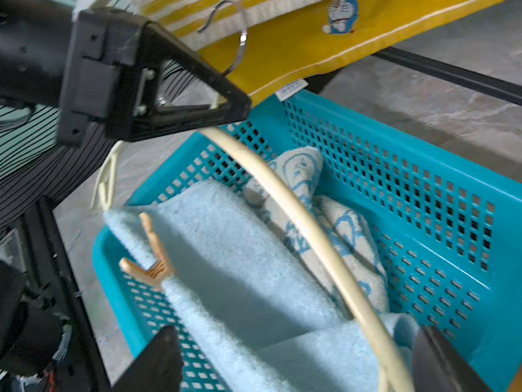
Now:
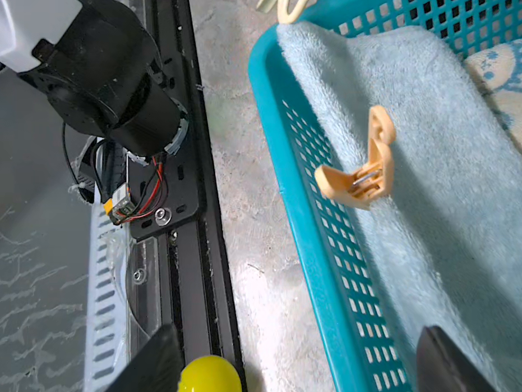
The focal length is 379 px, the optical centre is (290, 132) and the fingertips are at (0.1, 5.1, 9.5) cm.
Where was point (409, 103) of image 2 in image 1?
[202, 227]
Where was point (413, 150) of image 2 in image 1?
[204, 254]
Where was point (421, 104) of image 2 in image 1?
[210, 225]
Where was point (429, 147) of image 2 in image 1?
[212, 248]
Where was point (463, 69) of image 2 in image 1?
[235, 194]
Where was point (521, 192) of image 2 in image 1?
[266, 252]
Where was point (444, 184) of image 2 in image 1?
[222, 266]
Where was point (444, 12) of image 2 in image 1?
[219, 166]
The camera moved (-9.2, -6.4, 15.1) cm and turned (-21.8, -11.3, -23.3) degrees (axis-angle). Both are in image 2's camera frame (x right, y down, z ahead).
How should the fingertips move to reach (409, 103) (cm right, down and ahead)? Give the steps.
Match in image 1: (202, 227)
Lens distortion: small
With the camera's turn undone = (202, 227) rotated by (21.8, 11.3, 23.3) degrees = (277, 57)
Shift in x = 277 - 409 = -132 px
Pixels from centre = 277 - 290 = -13 px
Depth = (focal length * move right - pixels from centre * move ahead) / shift = (379 * (-9.2) - (-13) * 15.1) / (-132) = (-3486.8 - (-196.3)) / (-132) = -3290.5 / (-132) = 24.9 cm
Right of the camera = (x - centre x) * depth / focal length = (409 - 290) * 24.9 / 379 = 7.8 cm
Down from the camera = (y - centre y) * depth / focal length = (103 - 132) * 24.9 / 379 = -1.9 cm
From the fingertips = (right, down, depth) - fingertips = (7.8, -1.9, 24.9) - (0.1, 5.1, 9.5) = (7.7, -7.0, 15.4) cm
Between the fingers? no
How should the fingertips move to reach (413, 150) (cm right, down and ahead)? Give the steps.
Match in image 1: (204, 254)
Lens distortion: small
With the camera's turn undone = (204, 254) rotated by (21.8, 11.3, 23.3) degrees = (270, 82)
Shift in x = 270 - 413 = -143 px
Pixels from centre = 270 - 290 = -20 px
Depth = (focal length * move right - pixels from centre * move ahead) / shift = (379 * (-9.2) - (-20) * 15.1) / (-143) = (-3486.8 - (-302)) / (-143) = -3184.8 / (-143) = 22.3 cm
Right of the camera = (x - centre x) * depth / focal length = (413 - 290) * 22.3 / 379 = 7.2 cm
Down from the camera = (y - centre y) * depth / focal length = (150 - 132) * 22.3 / 379 = 1.1 cm
From the fingertips = (right, down, depth) - fingertips = (7.2, 1.1, 22.3) - (0.1, 5.1, 9.5) = (7.1, -4.0, 12.8) cm
Between the fingers? no
